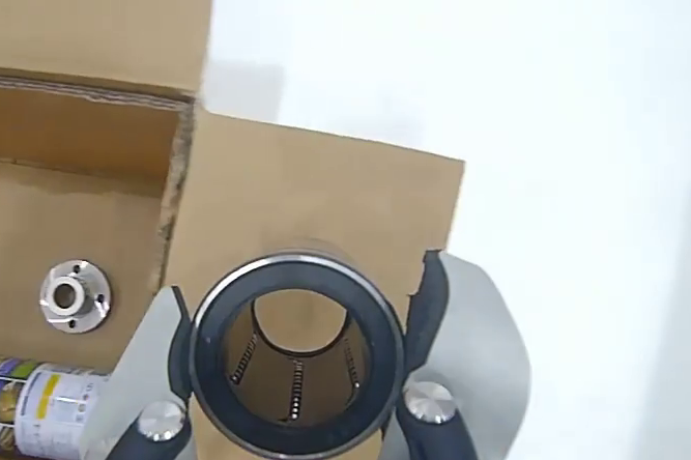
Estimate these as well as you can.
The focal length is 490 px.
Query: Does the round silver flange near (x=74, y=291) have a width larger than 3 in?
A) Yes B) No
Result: B) No
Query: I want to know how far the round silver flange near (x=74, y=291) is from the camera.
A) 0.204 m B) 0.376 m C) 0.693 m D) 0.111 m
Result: B) 0.376 m
